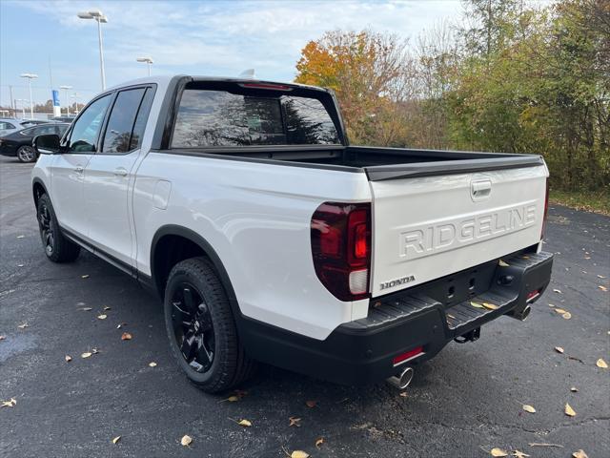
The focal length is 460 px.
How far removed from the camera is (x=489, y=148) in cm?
1403

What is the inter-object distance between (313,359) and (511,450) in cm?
124

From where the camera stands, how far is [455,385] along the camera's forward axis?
10.1ft

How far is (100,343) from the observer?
11.8 feet

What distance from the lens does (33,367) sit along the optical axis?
3229mm

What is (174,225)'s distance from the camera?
2840 millimetres

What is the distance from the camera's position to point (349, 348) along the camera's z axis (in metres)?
2.02

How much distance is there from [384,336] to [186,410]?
1.41 metres

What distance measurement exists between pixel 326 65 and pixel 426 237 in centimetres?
1920

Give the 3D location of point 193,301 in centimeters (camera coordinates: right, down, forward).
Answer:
(-70, 45, 289)

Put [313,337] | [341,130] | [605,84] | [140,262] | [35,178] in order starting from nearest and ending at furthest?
[313,337], [140,262], [341,130], [35,178], [605,84]

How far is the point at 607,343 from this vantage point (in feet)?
12.4

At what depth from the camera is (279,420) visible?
2689mm

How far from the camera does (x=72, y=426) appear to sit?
2.61 metres

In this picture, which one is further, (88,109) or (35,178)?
(35,178)

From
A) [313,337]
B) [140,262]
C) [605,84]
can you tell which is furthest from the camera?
[605,84]

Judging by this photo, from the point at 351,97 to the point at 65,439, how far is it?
59.5 ft

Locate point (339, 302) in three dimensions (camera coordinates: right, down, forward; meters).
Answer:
(0.15, 0.33, 2.03)

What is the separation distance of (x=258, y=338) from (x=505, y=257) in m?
1.68

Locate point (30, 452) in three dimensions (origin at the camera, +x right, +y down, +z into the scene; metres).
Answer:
(-1.42, 1.16, 2.39)

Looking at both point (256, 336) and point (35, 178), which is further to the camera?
point (35, 178)

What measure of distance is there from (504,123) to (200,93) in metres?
11.8

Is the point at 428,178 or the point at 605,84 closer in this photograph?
the point at 428,178
